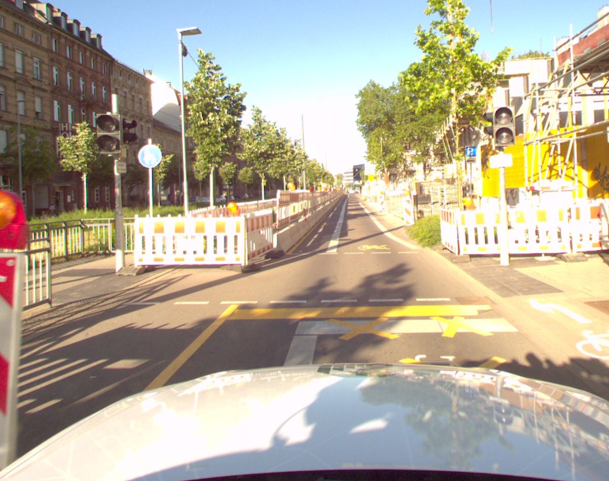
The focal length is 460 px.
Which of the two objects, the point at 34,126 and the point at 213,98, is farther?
the point at 34,126

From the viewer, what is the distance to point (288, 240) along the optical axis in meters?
13.0

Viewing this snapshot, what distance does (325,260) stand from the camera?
34.6ft

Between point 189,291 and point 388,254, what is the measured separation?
5.24m

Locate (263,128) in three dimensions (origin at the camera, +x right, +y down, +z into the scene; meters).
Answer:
(-2.22, -6.32, 26.30)

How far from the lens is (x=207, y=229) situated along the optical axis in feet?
31.2

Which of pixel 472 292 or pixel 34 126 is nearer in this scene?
pixel 472 292

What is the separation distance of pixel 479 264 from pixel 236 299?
495cm

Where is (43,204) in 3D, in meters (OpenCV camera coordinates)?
(-25.40, -3.67, 48.38)

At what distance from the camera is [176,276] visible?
30.3ft

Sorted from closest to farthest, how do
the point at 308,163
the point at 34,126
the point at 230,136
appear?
the point at 230,136
the point at 34,126
the point at 308,163

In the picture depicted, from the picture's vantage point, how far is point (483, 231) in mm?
11636

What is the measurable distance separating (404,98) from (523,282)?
1037 centimetres

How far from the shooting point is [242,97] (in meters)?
16.5

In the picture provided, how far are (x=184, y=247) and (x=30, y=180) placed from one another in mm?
39878

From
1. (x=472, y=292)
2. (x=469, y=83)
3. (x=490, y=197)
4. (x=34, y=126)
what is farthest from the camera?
(x=34, y=126)

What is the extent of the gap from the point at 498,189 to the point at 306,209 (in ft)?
25.8

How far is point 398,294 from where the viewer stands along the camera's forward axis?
6828mm

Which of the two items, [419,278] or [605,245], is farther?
[605,245]

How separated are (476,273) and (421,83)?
7467 millimetres

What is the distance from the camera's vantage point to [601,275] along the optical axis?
7.04 m

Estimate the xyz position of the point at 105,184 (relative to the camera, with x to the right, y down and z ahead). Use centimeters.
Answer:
(-2000, -585, 4929)

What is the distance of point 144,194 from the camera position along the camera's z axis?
68914 mm
